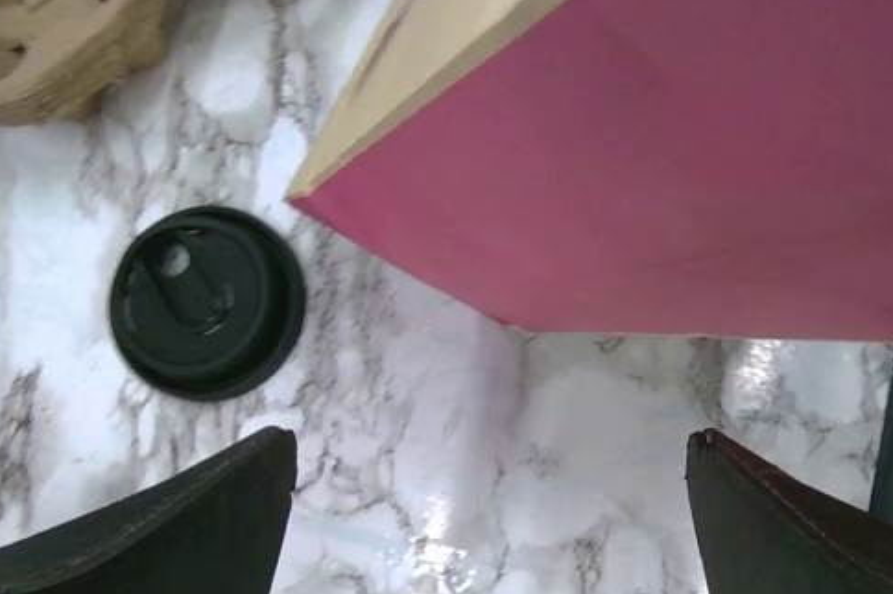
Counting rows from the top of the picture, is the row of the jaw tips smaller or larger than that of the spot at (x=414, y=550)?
smaller

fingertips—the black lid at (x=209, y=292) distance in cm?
21.7

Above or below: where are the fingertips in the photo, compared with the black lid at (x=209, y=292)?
below

